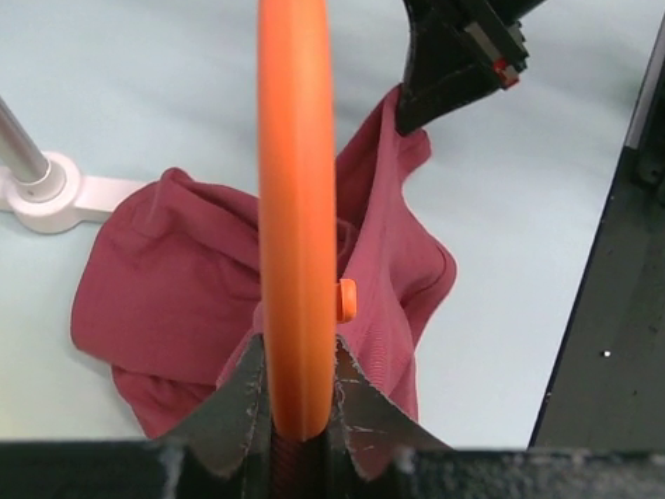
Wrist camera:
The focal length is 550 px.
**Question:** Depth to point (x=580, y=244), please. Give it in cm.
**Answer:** roughly 44.6 cm

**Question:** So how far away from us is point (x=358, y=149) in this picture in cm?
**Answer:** roughly 40.8 cm

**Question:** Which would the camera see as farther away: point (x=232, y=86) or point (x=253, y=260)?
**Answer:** point (x=232, y=86)

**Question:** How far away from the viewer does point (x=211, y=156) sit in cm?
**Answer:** roughly 44.7 cm

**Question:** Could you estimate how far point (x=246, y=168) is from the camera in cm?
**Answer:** roughly 44.5 cm

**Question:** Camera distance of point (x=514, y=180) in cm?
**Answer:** roughly 46.4 cm

